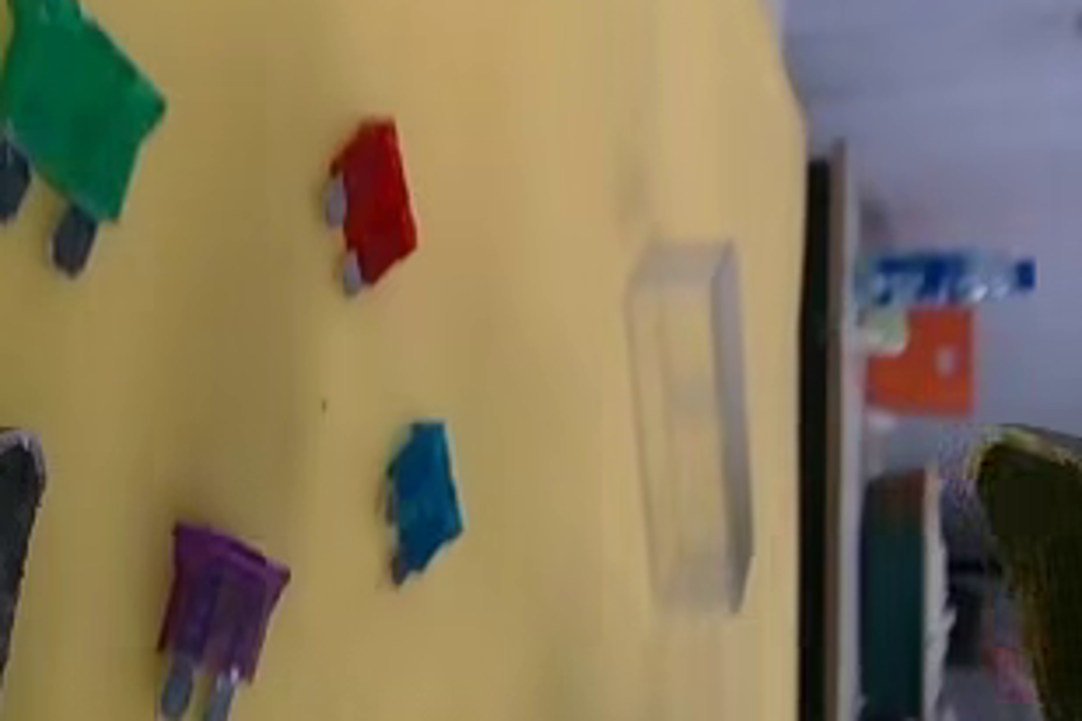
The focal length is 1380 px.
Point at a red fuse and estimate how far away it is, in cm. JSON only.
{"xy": [369, 197], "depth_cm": 17.9}
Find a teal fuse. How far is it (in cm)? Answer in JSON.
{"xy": [421, 491], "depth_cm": 19.8}
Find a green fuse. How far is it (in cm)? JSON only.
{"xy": [71, 117], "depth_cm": 11.6}
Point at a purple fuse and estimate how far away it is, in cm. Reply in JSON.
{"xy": [222, 603], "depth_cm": 14.0}
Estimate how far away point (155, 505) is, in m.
0.134
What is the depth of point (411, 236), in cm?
19.0
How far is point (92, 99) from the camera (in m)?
0.118
